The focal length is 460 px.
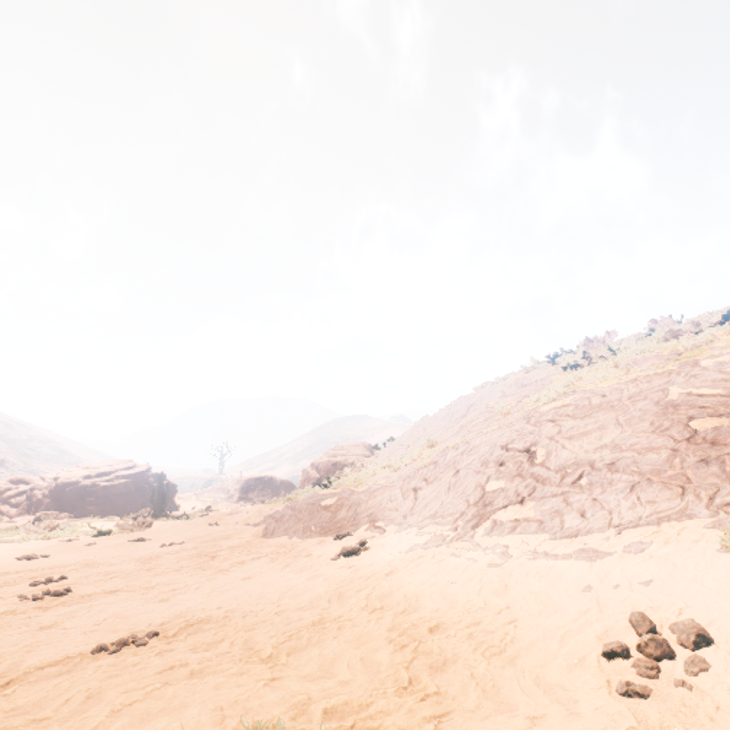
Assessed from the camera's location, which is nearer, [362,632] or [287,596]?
[362,632]

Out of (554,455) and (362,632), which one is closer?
(362,632)

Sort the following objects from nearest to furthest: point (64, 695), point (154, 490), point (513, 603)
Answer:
point (64, 695) → point (513, 603) → point (154, 490)

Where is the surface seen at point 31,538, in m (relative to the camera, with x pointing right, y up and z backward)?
(-12.72, -6.72, -18.05)

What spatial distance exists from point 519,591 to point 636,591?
1.03m

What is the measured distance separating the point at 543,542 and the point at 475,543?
954mm

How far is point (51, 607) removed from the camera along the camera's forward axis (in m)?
6.26

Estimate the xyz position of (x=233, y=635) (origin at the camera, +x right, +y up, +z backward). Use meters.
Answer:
(-1.30, -2.72, -4.59)

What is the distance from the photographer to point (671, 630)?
304 cm

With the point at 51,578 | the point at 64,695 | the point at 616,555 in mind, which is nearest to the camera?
the point at 64,695

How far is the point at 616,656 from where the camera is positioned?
115 inches

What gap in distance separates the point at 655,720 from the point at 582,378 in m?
9.61

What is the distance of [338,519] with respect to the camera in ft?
36.2

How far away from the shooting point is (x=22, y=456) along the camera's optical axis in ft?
246

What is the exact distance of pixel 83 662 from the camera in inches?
159

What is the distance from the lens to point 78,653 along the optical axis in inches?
167

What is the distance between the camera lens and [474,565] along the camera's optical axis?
5293 mm

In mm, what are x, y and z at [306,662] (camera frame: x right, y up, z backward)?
(-470, -2446, -3712)

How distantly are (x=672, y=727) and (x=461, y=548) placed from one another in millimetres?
3767

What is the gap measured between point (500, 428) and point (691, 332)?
537cm

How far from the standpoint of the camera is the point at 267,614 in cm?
523

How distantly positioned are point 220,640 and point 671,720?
150 inches

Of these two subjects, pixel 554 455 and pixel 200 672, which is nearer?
pixel 200 672
